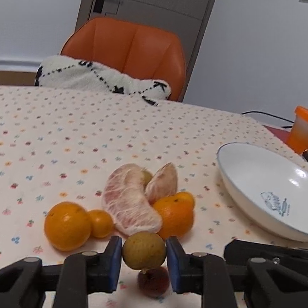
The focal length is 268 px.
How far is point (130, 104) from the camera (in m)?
0.52
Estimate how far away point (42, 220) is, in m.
0.22
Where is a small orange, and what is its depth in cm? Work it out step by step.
Pixel: (101, 223)
Edges: (100, 209), (103, 238)
Size in pixels = sqrt((103 - 100)^2 + (238 - 209)^2) = 29 px
Physical size ≈ 2.4 cm
Depth = focal length * physical size / size in pixels = 268 * 2.4 / 29 = 22.2 cm
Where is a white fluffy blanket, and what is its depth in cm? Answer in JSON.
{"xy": [105, 78], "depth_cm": 84.6}
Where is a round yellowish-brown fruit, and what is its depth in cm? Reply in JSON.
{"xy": [144, 250], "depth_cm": 13.9}
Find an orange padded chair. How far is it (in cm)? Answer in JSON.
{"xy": [127, 51], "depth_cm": 93.6}
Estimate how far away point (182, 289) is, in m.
0.10
